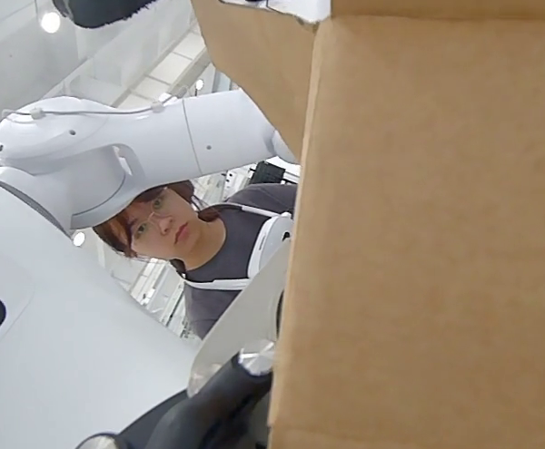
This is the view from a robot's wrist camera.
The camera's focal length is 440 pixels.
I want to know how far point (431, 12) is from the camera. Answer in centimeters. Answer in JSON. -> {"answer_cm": 6.9}
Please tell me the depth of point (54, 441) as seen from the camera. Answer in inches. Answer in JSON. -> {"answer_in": 12.3}
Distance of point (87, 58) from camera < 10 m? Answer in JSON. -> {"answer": true}
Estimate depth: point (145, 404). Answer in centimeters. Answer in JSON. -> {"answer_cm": 35.9}
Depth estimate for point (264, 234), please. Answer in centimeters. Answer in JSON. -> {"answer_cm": 89.8}
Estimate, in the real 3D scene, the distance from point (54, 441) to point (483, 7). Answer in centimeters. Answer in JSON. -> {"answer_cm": 36.1}
